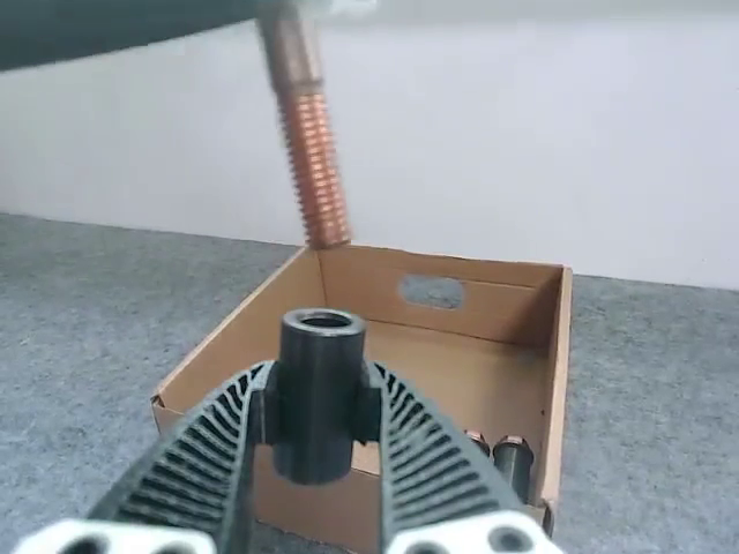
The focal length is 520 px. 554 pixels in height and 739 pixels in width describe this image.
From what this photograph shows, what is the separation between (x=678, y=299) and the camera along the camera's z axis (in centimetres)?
42.4

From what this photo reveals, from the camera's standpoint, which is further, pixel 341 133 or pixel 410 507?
pixel 341 133

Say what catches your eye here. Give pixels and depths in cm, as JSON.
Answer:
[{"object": "dark sleeve", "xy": [320, 344], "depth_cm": 11.0}, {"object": "box", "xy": [554, 347], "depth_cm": 28.0}]

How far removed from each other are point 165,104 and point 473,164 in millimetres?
314

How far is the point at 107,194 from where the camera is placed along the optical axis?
607 millimetres

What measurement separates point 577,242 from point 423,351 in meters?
0.177

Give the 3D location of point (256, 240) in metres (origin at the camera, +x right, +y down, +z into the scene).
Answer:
(-0.133, -0.040, 0.570)

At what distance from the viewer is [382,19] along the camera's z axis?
16.39 inches

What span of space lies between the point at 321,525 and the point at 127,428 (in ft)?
0.538

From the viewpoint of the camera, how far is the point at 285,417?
0.382 feet

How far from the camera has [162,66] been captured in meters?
0.504

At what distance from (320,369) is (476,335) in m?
0.280

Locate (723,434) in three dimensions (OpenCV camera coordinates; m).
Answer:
(0.197, 0.090, 0.298)

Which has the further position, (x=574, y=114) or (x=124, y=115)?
(x=124, y=115)

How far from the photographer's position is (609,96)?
38.9 centimetres

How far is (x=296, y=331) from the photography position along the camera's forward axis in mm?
112

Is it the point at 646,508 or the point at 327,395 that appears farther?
the point at 646,508

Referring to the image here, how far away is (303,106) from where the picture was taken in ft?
0.319
